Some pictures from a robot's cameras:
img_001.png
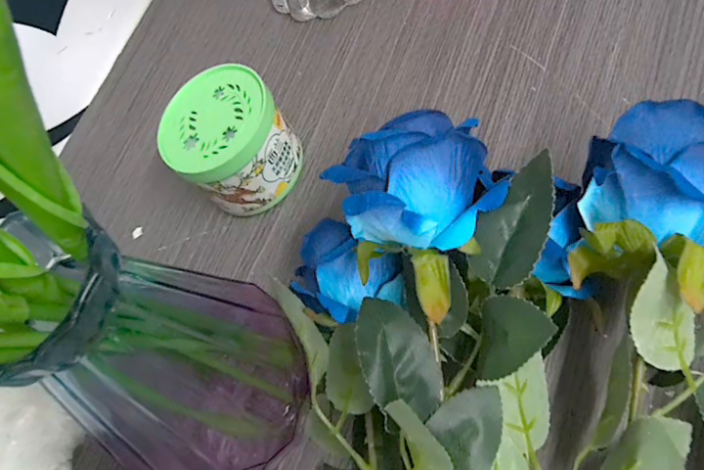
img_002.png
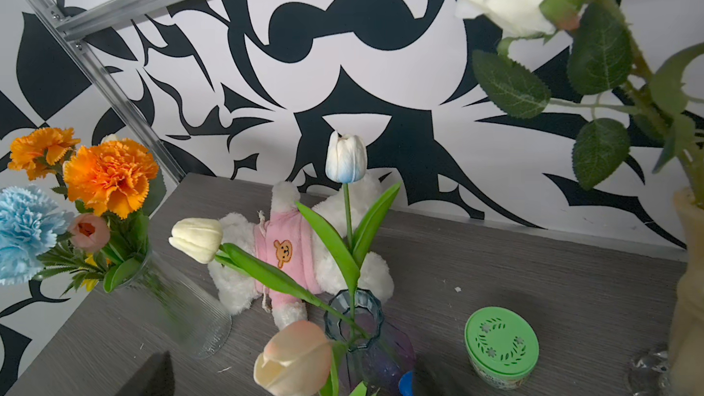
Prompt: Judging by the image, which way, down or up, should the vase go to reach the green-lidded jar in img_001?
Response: up

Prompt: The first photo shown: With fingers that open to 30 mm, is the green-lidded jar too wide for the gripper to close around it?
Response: yep

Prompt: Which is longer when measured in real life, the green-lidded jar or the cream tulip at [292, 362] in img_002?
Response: the green-lidded jar

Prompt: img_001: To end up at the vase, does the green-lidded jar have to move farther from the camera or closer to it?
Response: closer

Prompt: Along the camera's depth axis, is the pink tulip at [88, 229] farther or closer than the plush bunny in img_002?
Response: closer

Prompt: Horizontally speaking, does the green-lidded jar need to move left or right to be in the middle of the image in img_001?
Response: right

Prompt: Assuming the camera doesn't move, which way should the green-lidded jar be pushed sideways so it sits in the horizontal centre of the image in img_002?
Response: left

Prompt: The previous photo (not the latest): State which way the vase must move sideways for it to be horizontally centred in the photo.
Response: right

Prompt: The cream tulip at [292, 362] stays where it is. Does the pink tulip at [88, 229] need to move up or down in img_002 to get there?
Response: down

